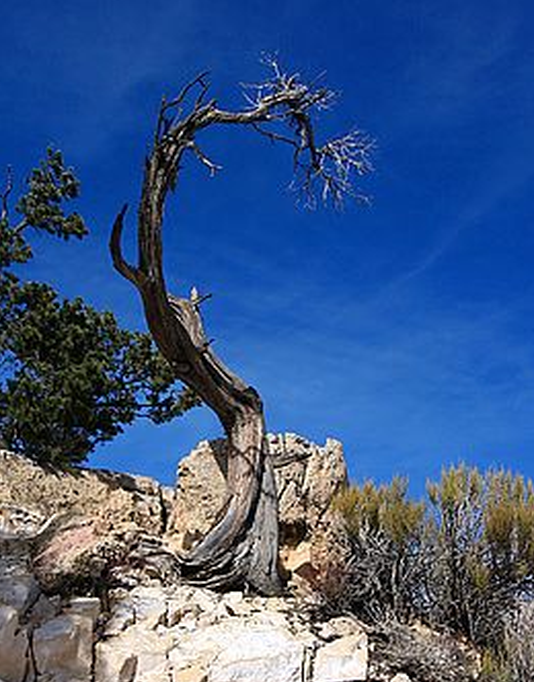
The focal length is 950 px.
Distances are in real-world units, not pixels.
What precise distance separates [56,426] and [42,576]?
32.9ft

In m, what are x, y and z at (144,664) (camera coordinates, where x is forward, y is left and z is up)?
(7.21, 0.95, -2.49)

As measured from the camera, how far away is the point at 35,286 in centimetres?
1943

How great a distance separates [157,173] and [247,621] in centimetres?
481

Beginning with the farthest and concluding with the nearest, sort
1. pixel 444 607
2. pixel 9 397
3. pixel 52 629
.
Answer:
pixel 9 397 → pixel 444 607 → pixel 52 629

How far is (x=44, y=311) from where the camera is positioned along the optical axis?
61.9 ft

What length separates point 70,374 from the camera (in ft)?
58.0

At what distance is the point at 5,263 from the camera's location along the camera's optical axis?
20.0 meters

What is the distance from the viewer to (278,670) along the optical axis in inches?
282

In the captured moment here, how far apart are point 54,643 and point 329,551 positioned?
3.64 metres

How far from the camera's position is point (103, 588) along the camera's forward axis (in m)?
8.09

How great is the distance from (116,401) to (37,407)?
157cm

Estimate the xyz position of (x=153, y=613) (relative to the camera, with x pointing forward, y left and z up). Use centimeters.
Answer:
(802, 97, -232)

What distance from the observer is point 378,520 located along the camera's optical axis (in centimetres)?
946

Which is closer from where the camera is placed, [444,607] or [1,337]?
[444,607]

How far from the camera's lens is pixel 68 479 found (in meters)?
13.8

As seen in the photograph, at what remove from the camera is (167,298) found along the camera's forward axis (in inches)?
411

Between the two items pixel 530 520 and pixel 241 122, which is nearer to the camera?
pixel 530 520

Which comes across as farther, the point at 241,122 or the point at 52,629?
the point at 241,122

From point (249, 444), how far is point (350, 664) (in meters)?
3.52

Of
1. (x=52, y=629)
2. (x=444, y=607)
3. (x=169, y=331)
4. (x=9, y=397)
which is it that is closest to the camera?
(x=52, y=629)

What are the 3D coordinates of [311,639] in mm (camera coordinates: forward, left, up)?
(7778, -366, -2497)

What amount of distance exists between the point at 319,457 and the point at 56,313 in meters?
9.30
